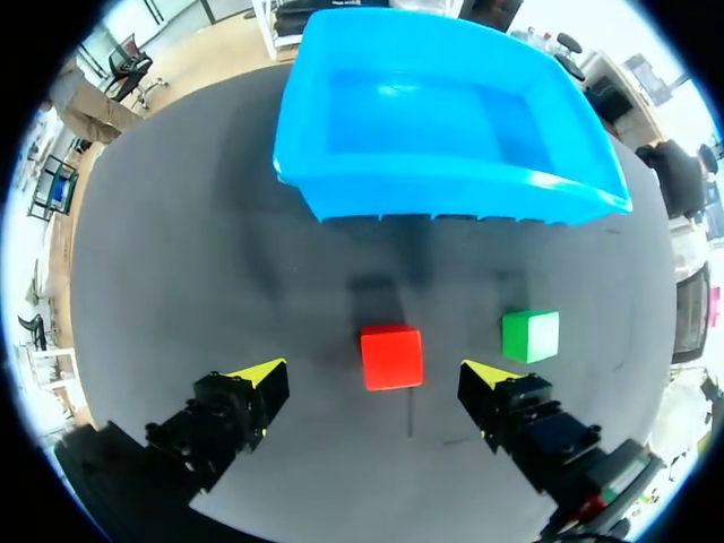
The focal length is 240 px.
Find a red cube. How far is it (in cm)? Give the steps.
Position in the image: (393, 345)
Edges: (362, 359), (421, 354)
Size in the image = sqrt((421 - 362)^2 + (359 - 354)^2) = 59 px
Actual size: about 2.9 cm
Distance from the camera = focal length * actual size / size in the image = 240 * 2.9 / 59 = 11.8 cm
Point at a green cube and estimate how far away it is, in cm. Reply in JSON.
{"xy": [528, 330], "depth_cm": 11.7}
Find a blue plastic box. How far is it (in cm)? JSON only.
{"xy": [413, 112], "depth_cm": 15.1}
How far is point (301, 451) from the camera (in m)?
0.131
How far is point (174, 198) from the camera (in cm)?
14.3
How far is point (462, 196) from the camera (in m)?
0.110
